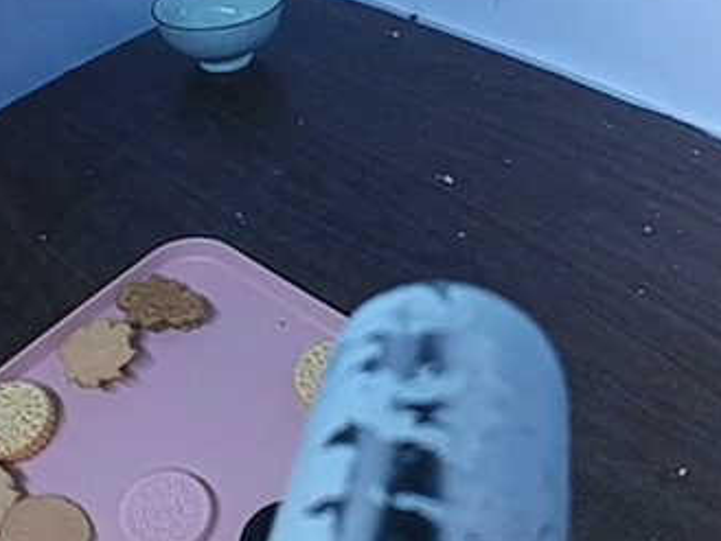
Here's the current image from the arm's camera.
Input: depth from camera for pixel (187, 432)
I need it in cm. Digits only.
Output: 36.1
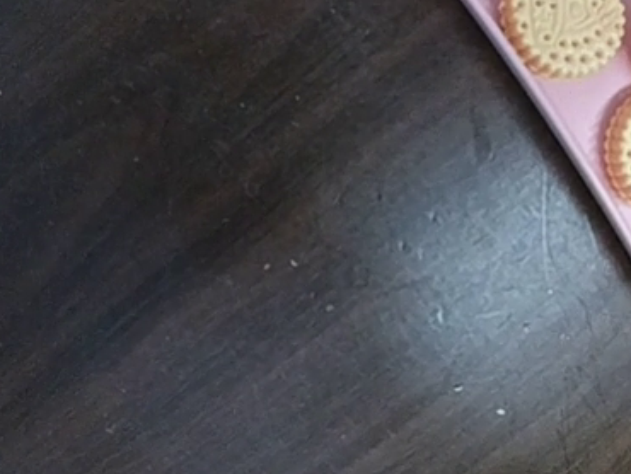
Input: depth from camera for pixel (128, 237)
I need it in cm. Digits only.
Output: 19.2
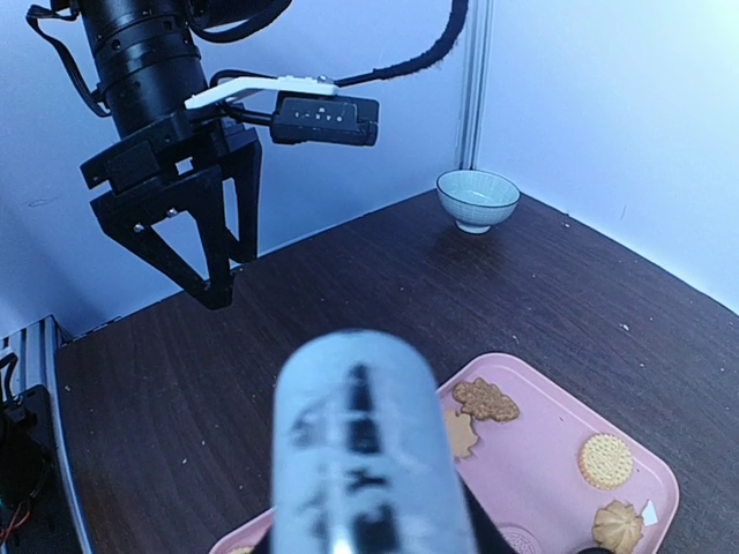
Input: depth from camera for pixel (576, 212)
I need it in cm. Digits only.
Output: 58.4
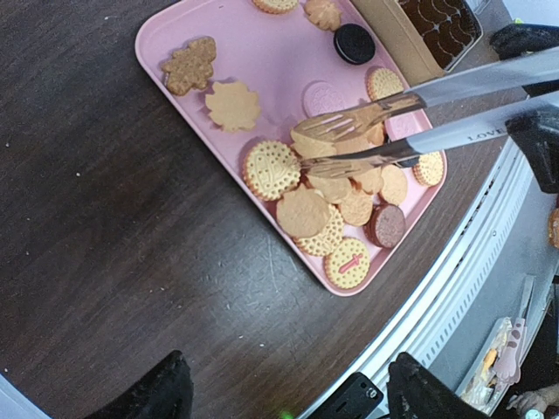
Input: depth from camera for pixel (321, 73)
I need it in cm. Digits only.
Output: 25.4
